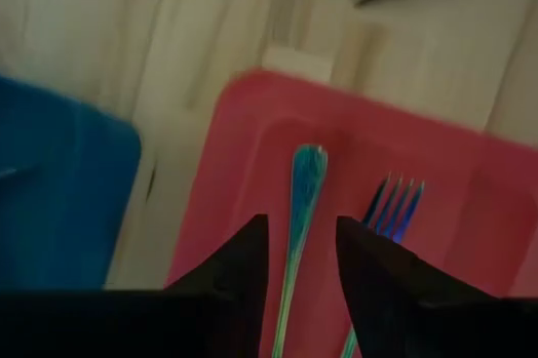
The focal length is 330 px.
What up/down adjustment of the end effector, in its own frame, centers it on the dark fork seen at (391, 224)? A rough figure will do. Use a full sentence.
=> The gripper's vertical error to the dark fork seen at (391, 224), expressed in its own frame, is 4 centimetres down.
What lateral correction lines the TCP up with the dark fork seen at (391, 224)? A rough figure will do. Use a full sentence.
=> The arm's lateral step to align the jaws with the dark fork seen at (391, 224) is 6 centimetres to the right.
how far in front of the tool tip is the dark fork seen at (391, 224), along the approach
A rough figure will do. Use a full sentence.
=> Depth-wise, along the approach, the dark fork seen at (391, 224) lies in front of the fingers by 8 centimetres.
